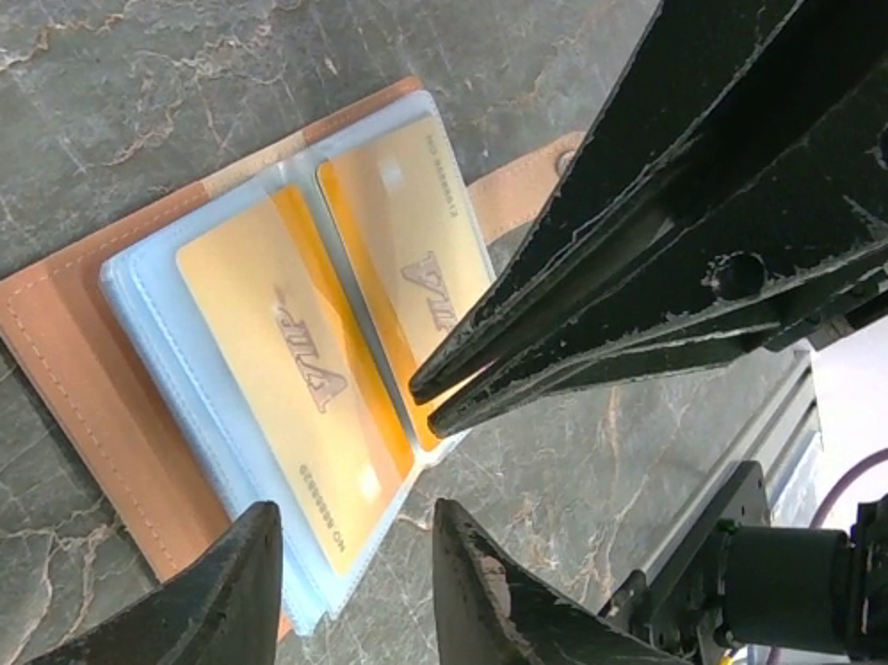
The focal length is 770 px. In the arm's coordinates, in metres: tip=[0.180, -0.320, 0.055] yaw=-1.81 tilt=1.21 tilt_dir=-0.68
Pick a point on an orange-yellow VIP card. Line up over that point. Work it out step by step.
Orange-yellow VIP card: at (392, 182)
Going straight down, the gripper lands at: (208, 521)
Gap right in the image ≈ 0.047 m
Gap up in the image ≈ 0.094 m
Image right, in the arm's axes = (cos(yaw), sin(yaw)) = (cos(-1.81), sin(-1.81)) = (-0.237, -0.972)
Image up, in the arm's axes = (-sin(yaw), cos(yaw)) = (0.972, -0.237)
Move = gap right × image right + gap up × image up = 0.047 × (-0.237, -0.972) + 0.094 × (0.972, -0.237) = (0.080, -0.068) m
Goal = tip + move = (0.180, -0.320) + (0.080, -0.068) = (0.260, -0.388) m
Length of the move = √(0.080² + (-0.068)²) = 0.105 m
Lined up before the move (within 0.02 m)? 0.105 ≥ 0.02, so no
